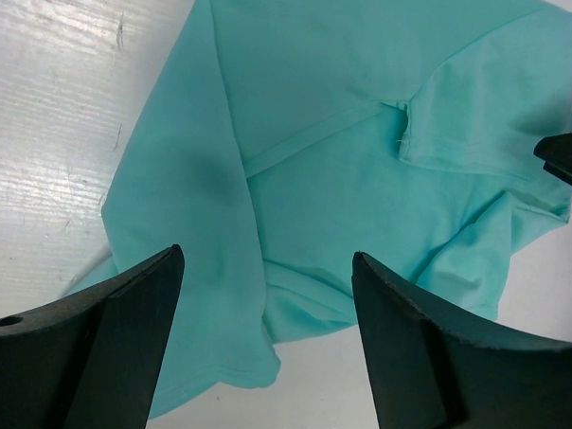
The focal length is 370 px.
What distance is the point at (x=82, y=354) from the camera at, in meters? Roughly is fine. 0.08 meters
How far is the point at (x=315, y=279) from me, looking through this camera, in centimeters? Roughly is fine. 29 centimeters
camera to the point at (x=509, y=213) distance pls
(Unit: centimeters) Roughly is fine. 33 centimeters
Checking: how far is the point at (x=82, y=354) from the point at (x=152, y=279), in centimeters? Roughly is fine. 4 centimeters
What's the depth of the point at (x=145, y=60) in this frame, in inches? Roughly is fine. 8 inches
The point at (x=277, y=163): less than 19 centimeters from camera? no
